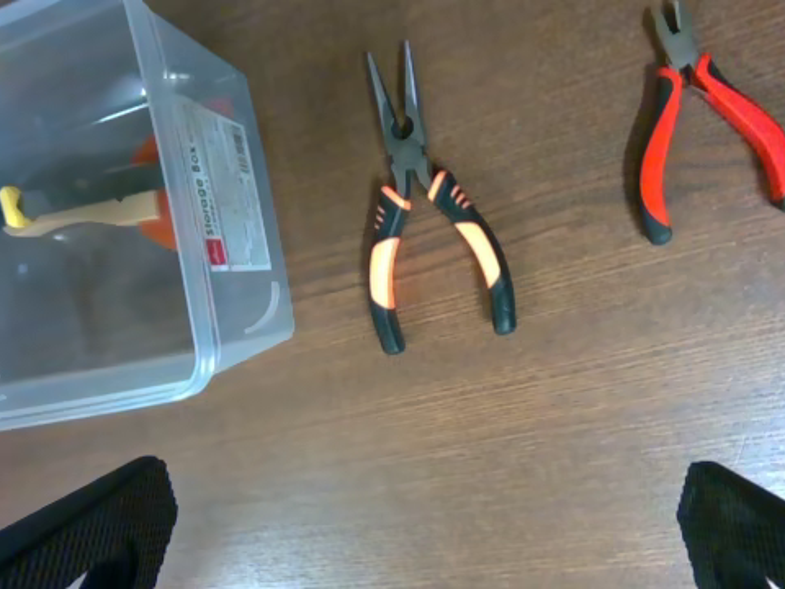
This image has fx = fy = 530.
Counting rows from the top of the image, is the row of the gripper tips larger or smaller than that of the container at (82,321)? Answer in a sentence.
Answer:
The row number is larger for the gripper tips.
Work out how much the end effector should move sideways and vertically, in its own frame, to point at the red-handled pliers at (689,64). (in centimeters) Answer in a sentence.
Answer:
To center the red-handled pliers at (689,64) on the tool axis, the gripper moves 12.2 cm right and 6.6 cm up.
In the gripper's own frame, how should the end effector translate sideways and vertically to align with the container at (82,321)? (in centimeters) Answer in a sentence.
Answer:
To center the container at (82,321) on the tool axis, the gripper moves 23.7 cm left and 9.7 cm down.
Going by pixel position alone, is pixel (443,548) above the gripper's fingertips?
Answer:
No.
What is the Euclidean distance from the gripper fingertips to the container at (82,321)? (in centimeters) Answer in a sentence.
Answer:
The container at (82,321) lies roughly 35.7 cm from the fingertips.
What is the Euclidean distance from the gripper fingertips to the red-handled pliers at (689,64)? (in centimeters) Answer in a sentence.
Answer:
The red-handled pliers at (689,64) lie roughly 24.2 cm from the fingertips.
